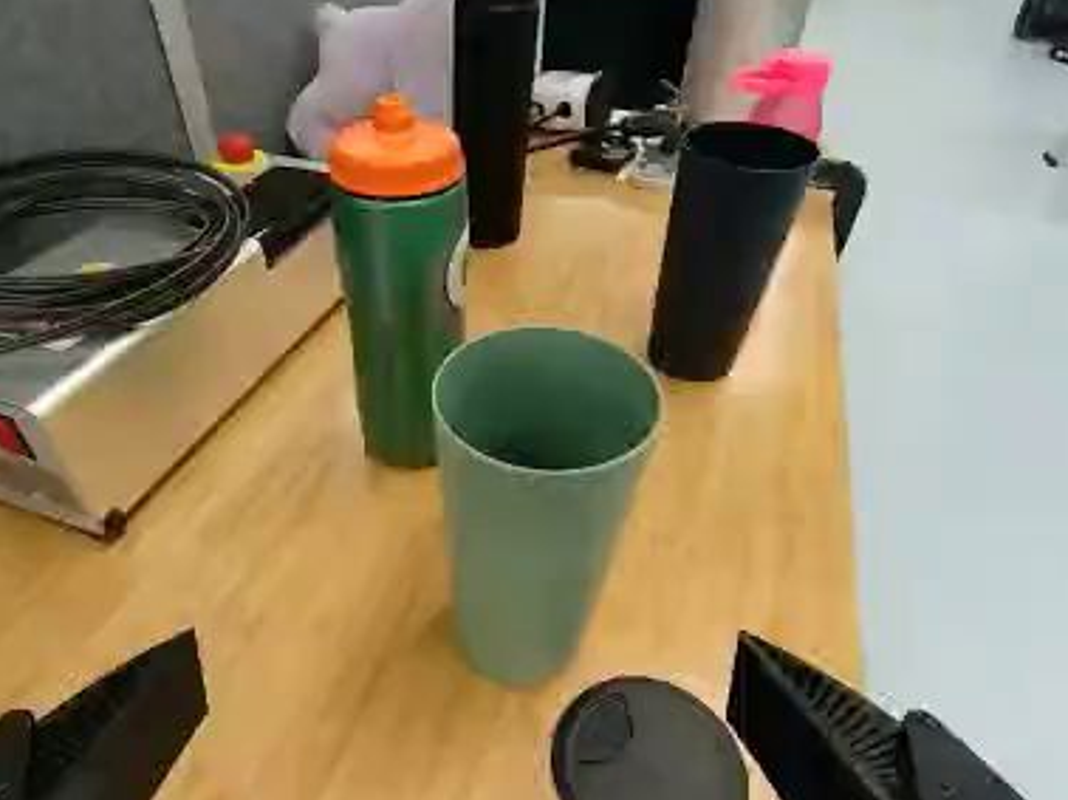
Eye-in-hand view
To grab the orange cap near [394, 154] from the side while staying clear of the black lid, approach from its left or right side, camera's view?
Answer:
left
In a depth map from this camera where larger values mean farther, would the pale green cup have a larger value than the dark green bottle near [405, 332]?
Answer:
no
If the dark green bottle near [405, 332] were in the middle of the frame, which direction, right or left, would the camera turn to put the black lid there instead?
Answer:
right
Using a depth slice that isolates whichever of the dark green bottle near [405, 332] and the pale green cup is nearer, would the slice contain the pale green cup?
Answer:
yes
